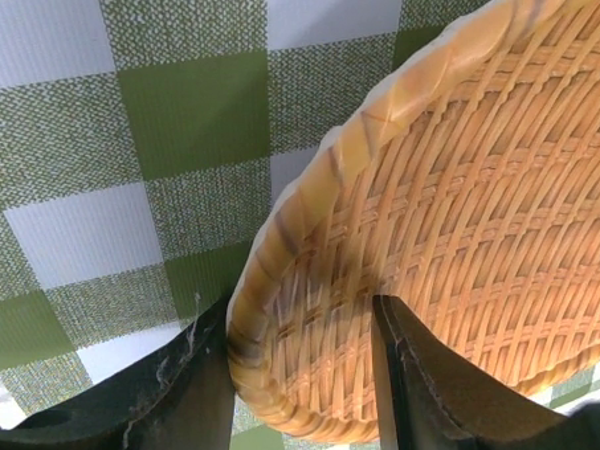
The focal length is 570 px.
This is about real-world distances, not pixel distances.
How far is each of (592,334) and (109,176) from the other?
0.581 feet

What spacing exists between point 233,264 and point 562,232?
0.298 feet

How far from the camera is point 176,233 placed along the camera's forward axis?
12.5 centimetres

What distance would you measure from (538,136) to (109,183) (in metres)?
0.092

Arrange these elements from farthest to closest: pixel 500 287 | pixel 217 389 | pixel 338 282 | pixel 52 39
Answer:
pixel 500 287 → pixel 338 282 → pixel 217 389 → pixel 52 39

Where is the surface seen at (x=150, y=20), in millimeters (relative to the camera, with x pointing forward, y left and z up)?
(91, 23, 32)

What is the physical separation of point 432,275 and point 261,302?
5.7 centimetres

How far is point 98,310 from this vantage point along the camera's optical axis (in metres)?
0.135

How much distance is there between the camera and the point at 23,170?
0.102 m

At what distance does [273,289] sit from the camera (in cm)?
11.5

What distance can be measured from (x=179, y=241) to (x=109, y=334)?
0.113 ft

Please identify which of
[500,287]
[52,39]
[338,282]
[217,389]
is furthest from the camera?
[500,287]

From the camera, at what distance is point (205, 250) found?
13.2cm

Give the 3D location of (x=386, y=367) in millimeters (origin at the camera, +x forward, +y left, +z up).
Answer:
(109, -17, -28)

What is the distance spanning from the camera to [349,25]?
102 millimetres

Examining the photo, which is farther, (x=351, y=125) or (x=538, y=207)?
(x=538, y=207)

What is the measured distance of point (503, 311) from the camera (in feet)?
0.574

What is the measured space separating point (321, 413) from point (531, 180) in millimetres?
90

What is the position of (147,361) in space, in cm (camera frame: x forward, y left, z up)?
(9.9, 2.6, -2.3)

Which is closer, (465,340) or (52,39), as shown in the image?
(52,39)

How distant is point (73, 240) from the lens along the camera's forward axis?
117 mm

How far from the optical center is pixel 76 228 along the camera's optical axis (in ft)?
0.379
